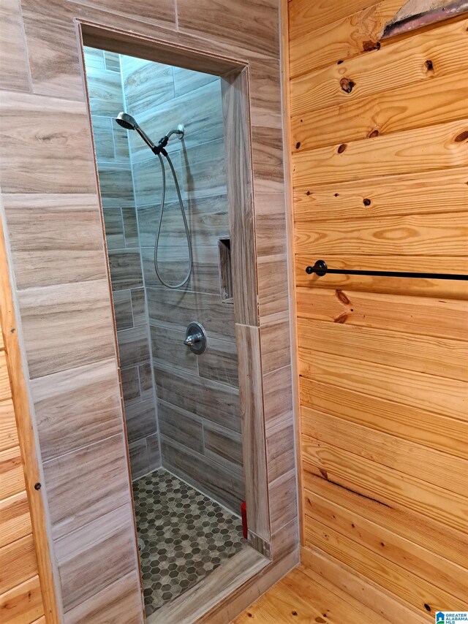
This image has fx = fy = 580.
Find the depth of the shower head at (144, 136). Answer in m. Answer in a sentence.
Answer: The camera depth at the shower head at (144, 136) is 2.17 meters.
What is the longest dimension of the shower stall opening? Answer in m. Answer in a sentence.
Answer: Based on the photo, the length of the shower stall opening is estimated at 2.24 meters.
Work out how far the shower hose at (160, 226) is from the shower stall opening at (163, 313). Answer in m. Answer in a sentence.
Answer: In the real scene, the shower hose at (160, 226) and the shower stall opening at (163, 313) are separated by 0.37 meters, point to point.
From this vantage point, how far off is the shower stall opening? Answer in m. Answer in a sentence.
Answer: The shower stall opening sits 2.47 meters from the camera.
